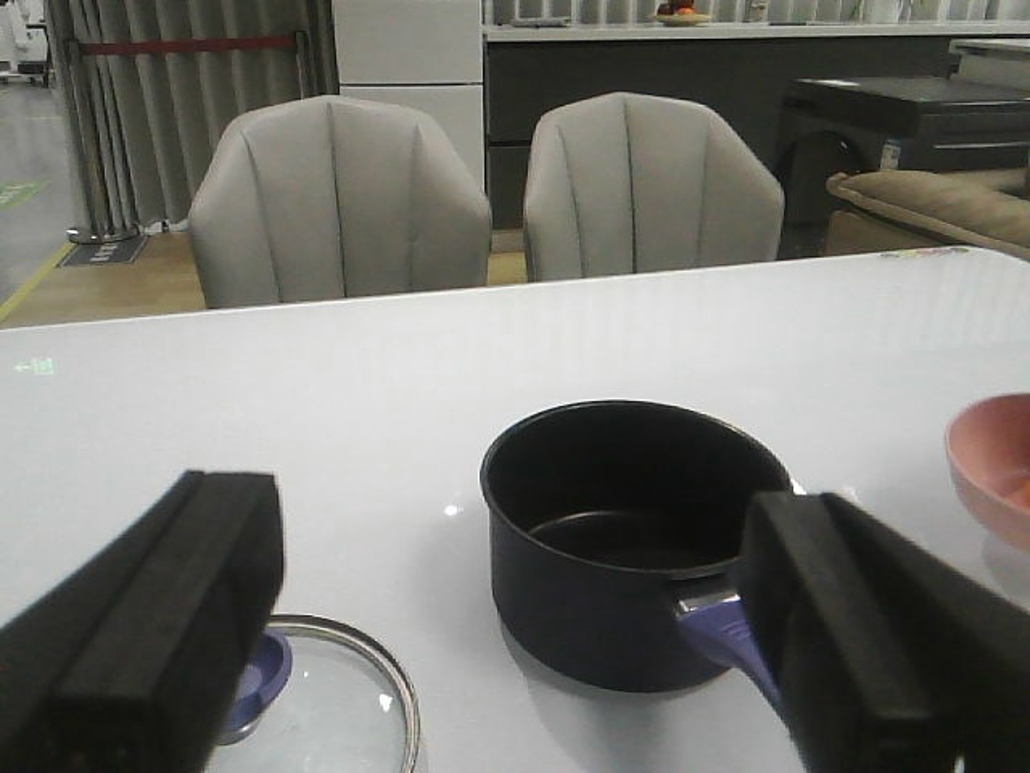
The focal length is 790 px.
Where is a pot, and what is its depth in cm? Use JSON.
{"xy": [617, 498], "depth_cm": 53.2}
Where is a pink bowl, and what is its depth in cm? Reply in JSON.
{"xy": [988, 435], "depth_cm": 52.8}
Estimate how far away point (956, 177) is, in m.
1.785
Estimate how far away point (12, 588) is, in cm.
48.4
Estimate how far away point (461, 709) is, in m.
0.402
